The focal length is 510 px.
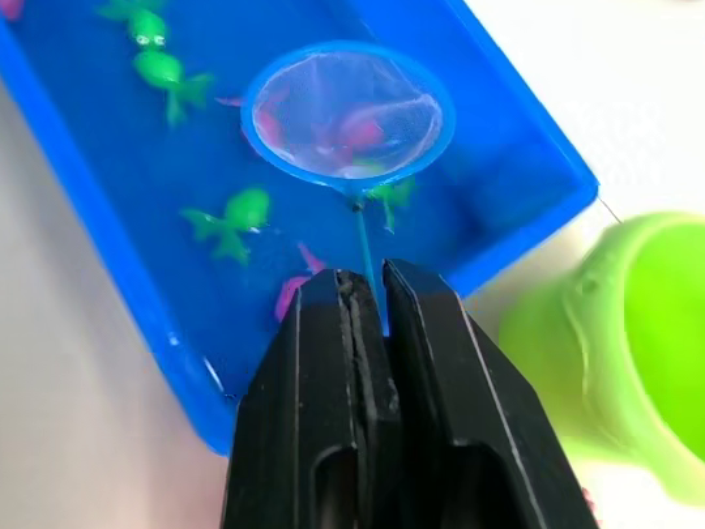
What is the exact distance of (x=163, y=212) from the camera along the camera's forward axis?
222 mm

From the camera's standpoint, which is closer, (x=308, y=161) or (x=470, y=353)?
(x=470, y=353)

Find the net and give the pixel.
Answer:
[346, 114]

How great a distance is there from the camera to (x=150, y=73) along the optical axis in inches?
9.19

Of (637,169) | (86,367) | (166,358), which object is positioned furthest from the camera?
(637,169)

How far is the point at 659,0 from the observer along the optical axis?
0.446 metres

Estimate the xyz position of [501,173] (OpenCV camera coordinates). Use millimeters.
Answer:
(73, -45, 253)

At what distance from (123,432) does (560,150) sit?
0.222 m

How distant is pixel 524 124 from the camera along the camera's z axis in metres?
0.235

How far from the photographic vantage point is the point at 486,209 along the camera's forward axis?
0.877ft

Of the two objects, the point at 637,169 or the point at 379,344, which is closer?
the point at 379,344

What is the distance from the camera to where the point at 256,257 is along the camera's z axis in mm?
223

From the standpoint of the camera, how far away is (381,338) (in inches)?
2.77

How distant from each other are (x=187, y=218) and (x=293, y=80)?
0.078 metres

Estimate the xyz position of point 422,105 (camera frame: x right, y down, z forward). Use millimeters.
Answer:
(25, -58, 184)

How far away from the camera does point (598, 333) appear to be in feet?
0.583

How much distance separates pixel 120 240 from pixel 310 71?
0.304 ft

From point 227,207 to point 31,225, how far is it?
85 mm
